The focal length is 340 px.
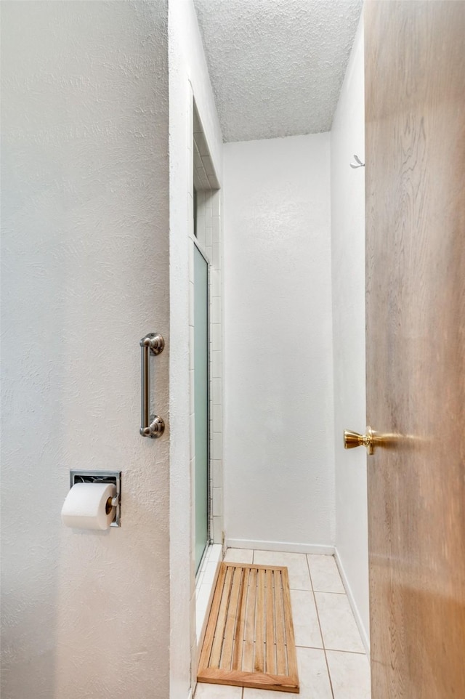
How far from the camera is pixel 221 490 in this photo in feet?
6.79

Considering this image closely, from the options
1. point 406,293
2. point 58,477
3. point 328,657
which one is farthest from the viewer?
point 328,657

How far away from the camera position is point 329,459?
2.10m

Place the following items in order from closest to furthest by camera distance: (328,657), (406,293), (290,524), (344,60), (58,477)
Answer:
(406,293) → (58,477) → (328,657) → (344,60) → (290,524)

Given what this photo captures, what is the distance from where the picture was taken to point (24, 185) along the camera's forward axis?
1.04 metres

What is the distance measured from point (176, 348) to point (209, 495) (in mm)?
1342

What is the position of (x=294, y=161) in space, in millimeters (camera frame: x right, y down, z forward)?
(391, -1182, 2168)

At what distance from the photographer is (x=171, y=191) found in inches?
38.9

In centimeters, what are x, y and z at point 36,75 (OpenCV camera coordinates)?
(-59, -82, 104)

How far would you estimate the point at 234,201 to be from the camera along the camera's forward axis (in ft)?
7.25

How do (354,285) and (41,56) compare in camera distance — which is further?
(354,285)

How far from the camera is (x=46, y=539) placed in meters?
1.01

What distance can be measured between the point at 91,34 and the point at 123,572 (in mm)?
1544

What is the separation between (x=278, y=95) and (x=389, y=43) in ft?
4.65

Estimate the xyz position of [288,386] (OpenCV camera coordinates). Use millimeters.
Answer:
(346, 233, 2145)

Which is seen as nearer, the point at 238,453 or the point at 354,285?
the point at 354,285

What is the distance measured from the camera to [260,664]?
1.31m

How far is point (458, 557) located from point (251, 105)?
86.2 inches

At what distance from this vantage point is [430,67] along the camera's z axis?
471 millimetres

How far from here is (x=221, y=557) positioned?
78.3 inches

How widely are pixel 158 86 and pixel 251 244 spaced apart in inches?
50.1

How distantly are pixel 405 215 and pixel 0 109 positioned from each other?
1.23 meters

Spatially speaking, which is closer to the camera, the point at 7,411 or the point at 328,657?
the point at 7,411
